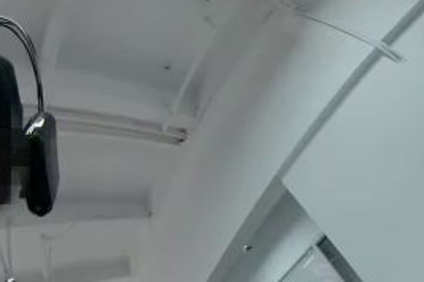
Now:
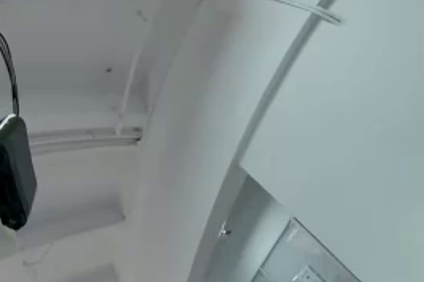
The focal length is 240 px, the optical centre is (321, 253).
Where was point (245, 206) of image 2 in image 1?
[271, 225]
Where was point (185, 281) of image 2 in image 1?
out of view
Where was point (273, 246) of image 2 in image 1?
[290, 269]
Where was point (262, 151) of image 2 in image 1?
[306, 171]
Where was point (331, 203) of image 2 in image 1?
[368, 231]
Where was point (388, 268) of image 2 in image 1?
out of view
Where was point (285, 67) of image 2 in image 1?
[341, 95]
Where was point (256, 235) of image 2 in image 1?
[274, 255]
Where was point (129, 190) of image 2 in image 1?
[161, 189]
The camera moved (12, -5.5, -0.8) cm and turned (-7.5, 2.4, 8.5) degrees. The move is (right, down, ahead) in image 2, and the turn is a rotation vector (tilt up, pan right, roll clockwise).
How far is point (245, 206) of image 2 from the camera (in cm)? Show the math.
Same point in image 1: (271, 225)
Lens distortion: small
With the camera's turn undone = (271, 225) rotated by (7.5, -2.4, -8.5) degrees = (253, 201)
Shift in x = 253 - 245 = 8 px, too small to triangulate
Estimated depth ≈ 383.9 cm
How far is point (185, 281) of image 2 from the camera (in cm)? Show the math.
Same point in image 1: out of view, so can't triangulate
Estimated depth ≈ 224.4 cm
